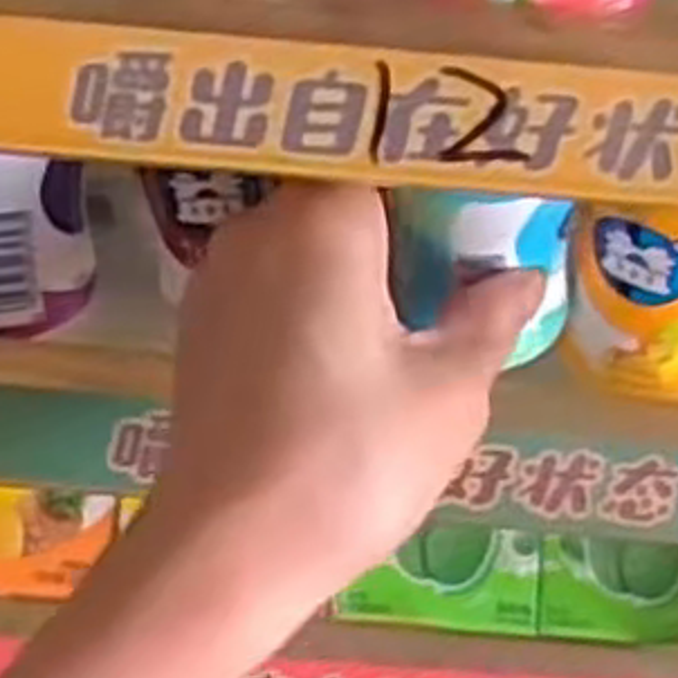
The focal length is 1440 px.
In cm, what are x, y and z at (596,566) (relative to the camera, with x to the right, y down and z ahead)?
(8.2, 7.2, 46.5)

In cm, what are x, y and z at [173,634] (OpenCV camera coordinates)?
(-2.9, 5.3, 26.6)

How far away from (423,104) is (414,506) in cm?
8.0

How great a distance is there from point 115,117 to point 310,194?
4.2 centimetres

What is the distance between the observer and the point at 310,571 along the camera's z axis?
0.274m

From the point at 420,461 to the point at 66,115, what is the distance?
10.0 cm

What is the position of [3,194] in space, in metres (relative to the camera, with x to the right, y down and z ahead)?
(-0.082, -0.036, 0.355)

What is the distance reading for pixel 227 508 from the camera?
0.273 meters

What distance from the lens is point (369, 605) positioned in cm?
46.1

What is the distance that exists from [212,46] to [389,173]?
0.044 metres

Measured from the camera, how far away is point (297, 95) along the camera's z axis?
287 millimetres

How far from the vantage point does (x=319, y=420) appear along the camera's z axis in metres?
0.278

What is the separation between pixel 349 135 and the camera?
0.289 meters

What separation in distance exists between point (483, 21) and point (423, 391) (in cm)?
7.7

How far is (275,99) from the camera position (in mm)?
287

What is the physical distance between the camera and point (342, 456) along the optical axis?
0.278 metres

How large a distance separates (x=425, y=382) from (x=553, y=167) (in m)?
0.052

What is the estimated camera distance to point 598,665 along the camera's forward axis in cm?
45.9
